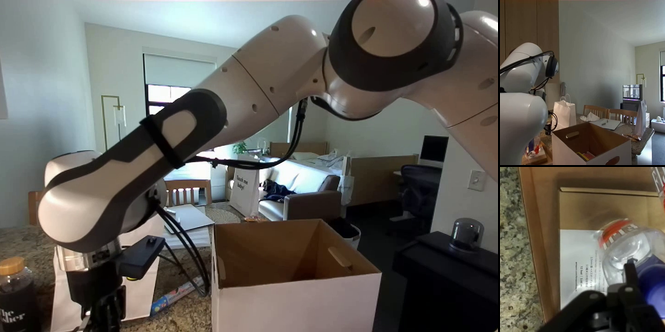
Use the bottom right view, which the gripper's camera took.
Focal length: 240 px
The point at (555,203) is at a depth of 334 mm.
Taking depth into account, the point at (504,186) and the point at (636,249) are 213 mm apart.
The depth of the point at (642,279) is 150 mm.
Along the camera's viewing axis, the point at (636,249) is 202 mm out.
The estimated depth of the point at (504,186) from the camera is 333 mm.
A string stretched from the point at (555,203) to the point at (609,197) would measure 75 mm.
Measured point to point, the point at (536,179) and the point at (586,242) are 106 mm apart.
